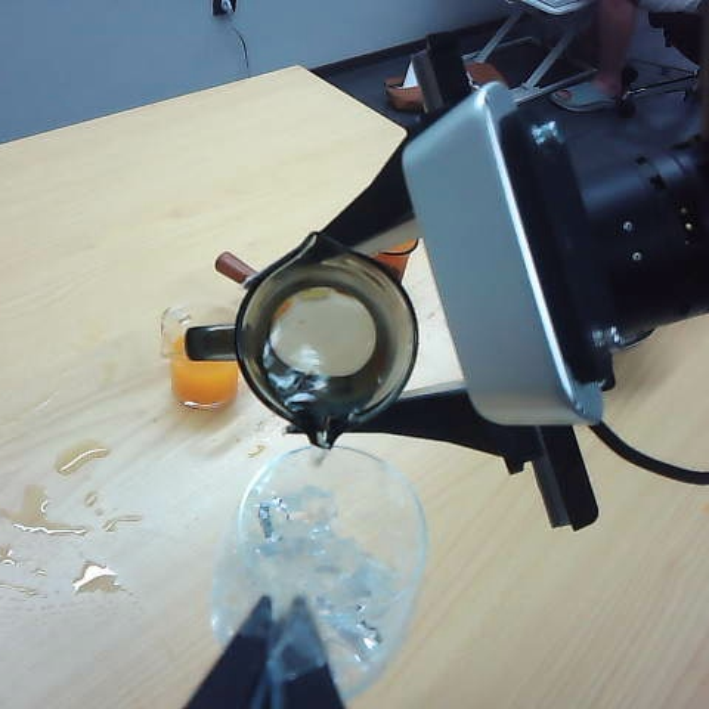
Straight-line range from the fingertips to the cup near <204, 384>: 40.1 cm.
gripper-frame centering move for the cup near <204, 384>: 9.5 cm to the left, 17.4 cm down.
